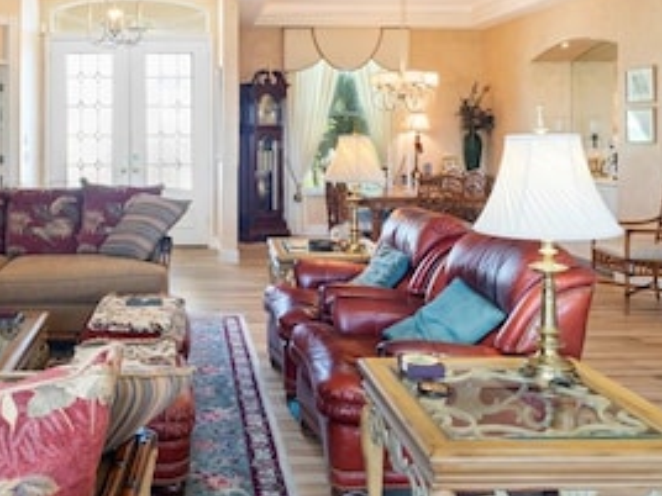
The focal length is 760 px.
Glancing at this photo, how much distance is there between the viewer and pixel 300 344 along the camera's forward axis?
330 cm

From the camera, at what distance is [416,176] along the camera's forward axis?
8915mm

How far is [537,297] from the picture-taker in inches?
110

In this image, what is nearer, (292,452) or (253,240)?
(292,452)

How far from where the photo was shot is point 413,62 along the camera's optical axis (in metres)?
10.0

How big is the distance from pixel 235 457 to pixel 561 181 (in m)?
1.76

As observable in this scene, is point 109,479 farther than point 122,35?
No

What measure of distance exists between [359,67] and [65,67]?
387 cm

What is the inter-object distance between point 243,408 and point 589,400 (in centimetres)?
187

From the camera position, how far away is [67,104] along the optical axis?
7698mm

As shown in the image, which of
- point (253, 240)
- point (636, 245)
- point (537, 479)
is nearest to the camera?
point (537, 479)

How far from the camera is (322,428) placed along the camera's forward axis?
9.65 ft

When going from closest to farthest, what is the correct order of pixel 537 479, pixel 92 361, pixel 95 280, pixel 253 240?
pixel 92 361 < pixel 537 479 < pixel 95 280 < pixel 253 240

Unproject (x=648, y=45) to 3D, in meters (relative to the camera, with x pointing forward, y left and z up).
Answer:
(6.95, -2.69, 1.78)

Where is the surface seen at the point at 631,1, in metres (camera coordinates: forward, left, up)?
(7.12, -2.64, 2.24)

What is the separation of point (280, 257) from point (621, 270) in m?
3.05

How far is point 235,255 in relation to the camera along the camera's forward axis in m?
7.79

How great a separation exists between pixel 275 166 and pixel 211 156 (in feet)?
5.58

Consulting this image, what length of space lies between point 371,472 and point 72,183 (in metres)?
6.08

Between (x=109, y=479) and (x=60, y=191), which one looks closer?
(x=109, y=479)

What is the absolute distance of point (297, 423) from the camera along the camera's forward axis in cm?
359

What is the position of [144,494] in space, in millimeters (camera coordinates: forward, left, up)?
(1595, 391, -504)

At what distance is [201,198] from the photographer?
8046 millimetres
